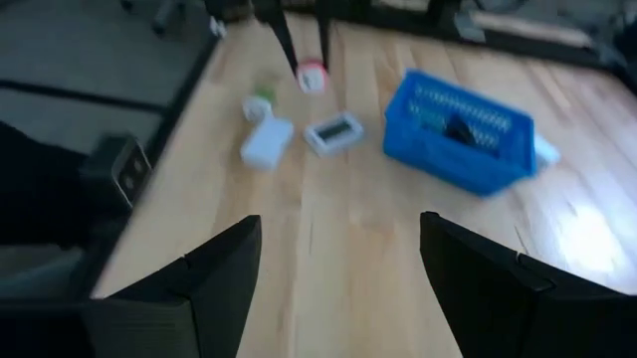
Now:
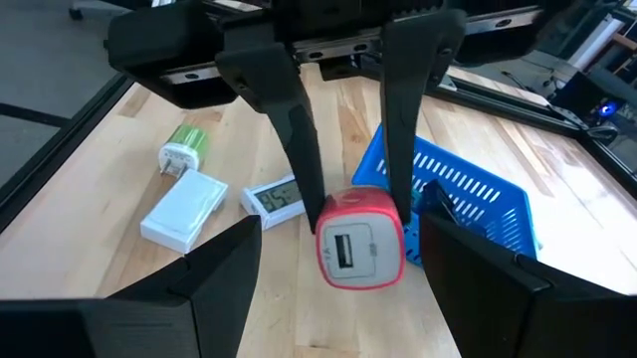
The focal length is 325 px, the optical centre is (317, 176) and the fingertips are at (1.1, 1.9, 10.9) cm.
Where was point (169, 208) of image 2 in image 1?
[257, 141]
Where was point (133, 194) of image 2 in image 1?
[229, 137]
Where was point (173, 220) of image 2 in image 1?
[261, 148]
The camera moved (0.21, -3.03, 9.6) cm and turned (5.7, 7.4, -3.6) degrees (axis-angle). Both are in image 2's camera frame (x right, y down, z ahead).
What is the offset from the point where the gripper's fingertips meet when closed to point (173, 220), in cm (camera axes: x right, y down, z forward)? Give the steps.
Same point in image 1: (261, 148)
Lens distortion: small
With the camera's turn undone = (261, 148) rotated by (-5.7, -7.4, 3.6) degrees = (218, 175)
Disparity in x = 218 - 173 = 45 px
Pixels from centre = 218 - 317 = -99 px
Depth = (focal length * move right - pixels from centre * move ahead) / disparity = (325 * 0.21 - (-99) * 9.6) / 45 = (68.25 - (-950.4)) / 45 = 1018.65 / 45 = 22.6 cm
Right of the camera = (x - centre x) * depth / focal length = (173 - 317) * 22.6 / 325 = -10.0 cm
Down from the camera = (y - centre y) * depth / focal length = (220 - 176) * 22.6 / 325 = 3.1 cm
From the fingertips = (right, down, depth) - fingertips = (-10.0, 3.1, 22.6) - (1.1, 1.9, 10.9) = (-11.1, 1.2, 11.7) cm
Between the fingers? no
